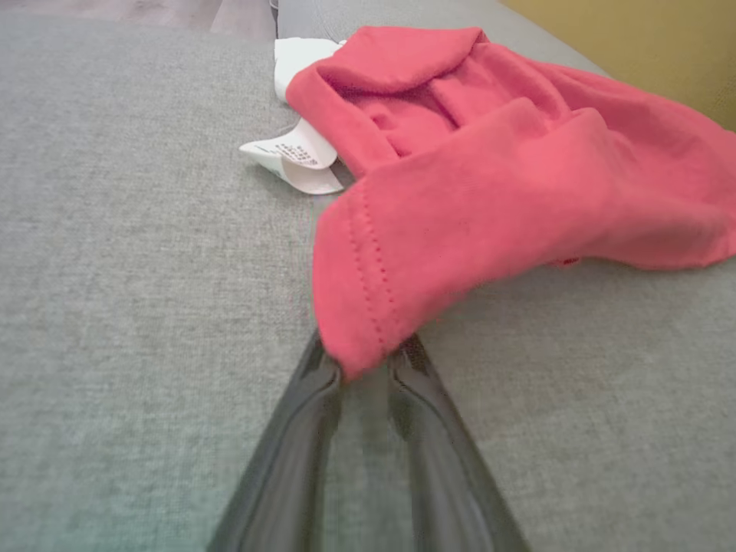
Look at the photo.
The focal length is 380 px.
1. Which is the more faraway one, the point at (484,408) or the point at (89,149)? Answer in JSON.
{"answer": "point at (89,149)"}
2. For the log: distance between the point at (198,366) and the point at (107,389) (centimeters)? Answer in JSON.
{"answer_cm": 2.0}
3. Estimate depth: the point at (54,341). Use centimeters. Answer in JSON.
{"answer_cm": 8.6}
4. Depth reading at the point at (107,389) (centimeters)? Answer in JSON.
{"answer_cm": 8.2}
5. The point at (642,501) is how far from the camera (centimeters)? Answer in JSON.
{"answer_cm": 9.4}
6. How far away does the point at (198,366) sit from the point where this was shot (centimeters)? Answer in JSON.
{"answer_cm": 9.1}
